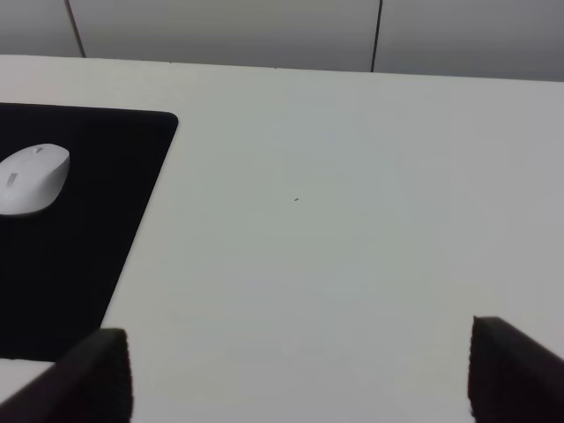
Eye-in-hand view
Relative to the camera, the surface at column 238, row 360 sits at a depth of 0.402 metres.
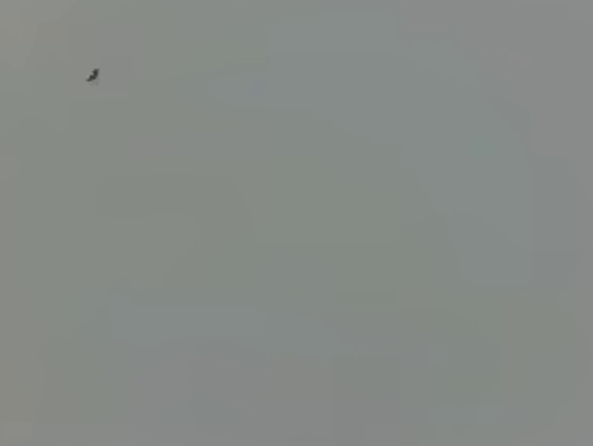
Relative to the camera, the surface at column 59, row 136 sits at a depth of 0.358 metres.
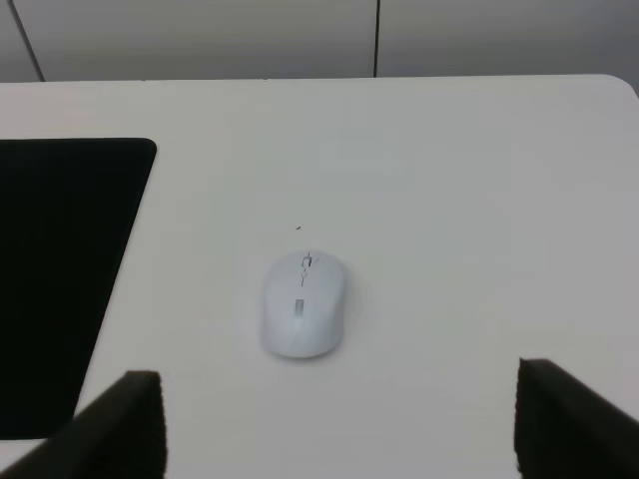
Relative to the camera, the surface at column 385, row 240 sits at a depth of 0.504 metres.
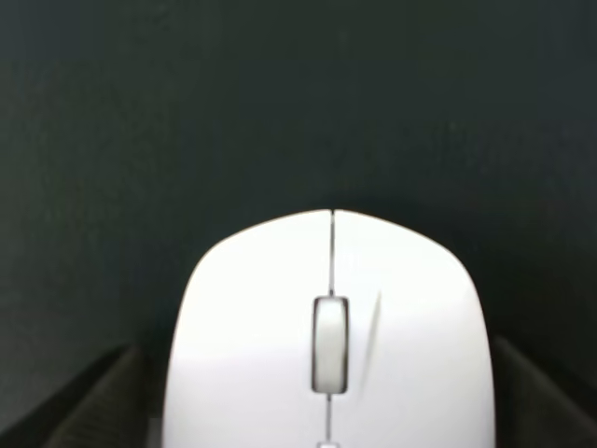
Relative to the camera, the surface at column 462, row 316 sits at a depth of 0.103 metres.
